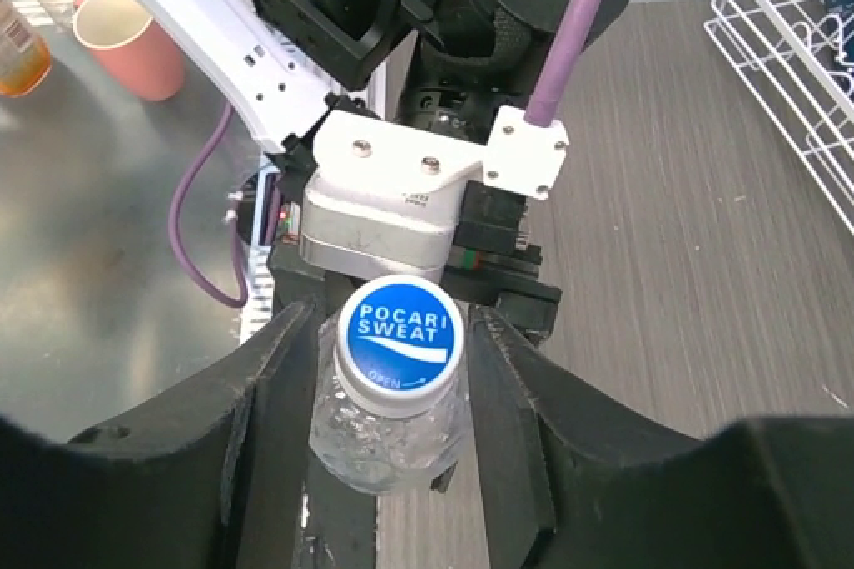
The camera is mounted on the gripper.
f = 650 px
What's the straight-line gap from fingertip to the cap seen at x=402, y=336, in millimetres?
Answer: 9 millimetres
